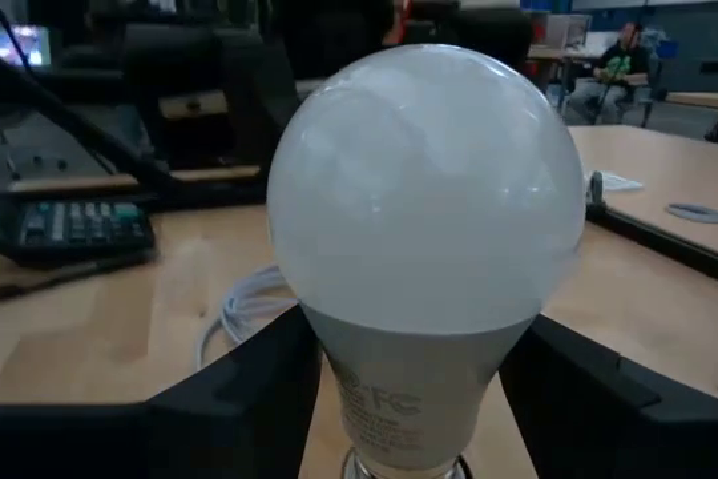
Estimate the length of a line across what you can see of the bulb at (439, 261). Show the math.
Real span ≈ 5.0 cm
Edge pixels: (277, 261), (569, 261)
Span in the image = 569 − 277 = 292 px
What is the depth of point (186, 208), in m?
0.532
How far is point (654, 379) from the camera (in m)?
0.065
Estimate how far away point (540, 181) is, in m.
0.067
